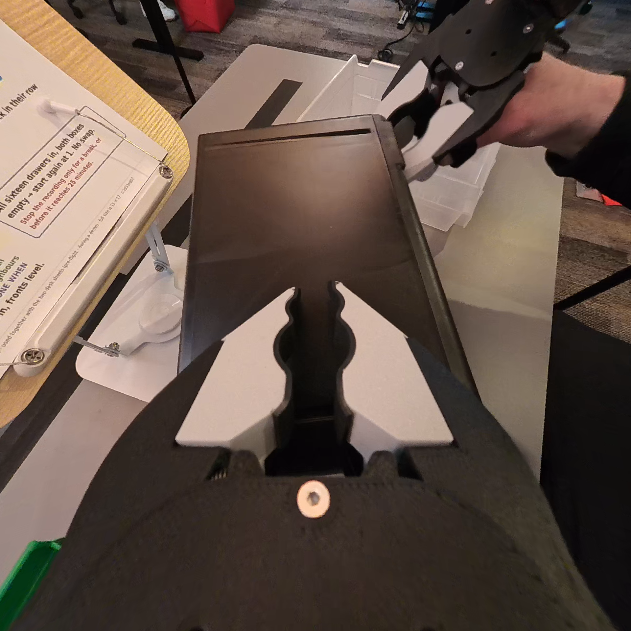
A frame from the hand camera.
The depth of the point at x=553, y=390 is 13.9 inches.
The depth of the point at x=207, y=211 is 7.4 inches.
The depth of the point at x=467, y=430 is 2.6 inches.
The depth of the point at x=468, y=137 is 8.3 inches.
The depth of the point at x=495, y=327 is 14.8 inches.
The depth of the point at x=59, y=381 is 14.1 inches.
